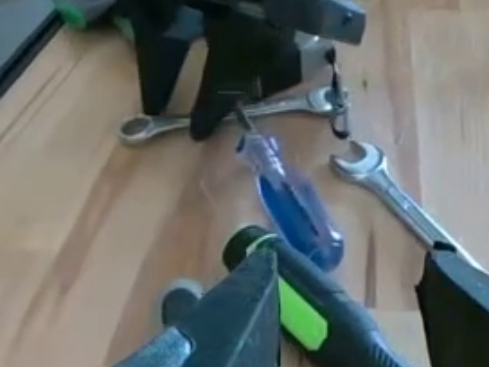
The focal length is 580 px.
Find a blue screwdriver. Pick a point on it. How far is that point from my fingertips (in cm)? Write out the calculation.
Where the fingertips would meet: pixel (356, 273), depth ≈ 10.9 cm
Blue screwdriver: pixel (293, 211), depth ≈ 27.7 cm
Ahead = object depth − fingertip depth = 27.7 − 10.9 = 16.8 cm
Right of the fingertips ≈ -1.3 cm
Down from the fingertips ≈ -0.1 cm
Straight-line distance = √(ahead² + right² + down²) = √(16.8² + (-1.3)² + (-0.1)²) = 16.9 cm
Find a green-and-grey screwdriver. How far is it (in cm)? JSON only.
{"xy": [326, 324], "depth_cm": 21.5}
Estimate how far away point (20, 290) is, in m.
0.265
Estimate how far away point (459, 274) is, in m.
0.091
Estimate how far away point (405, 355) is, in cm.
23.3
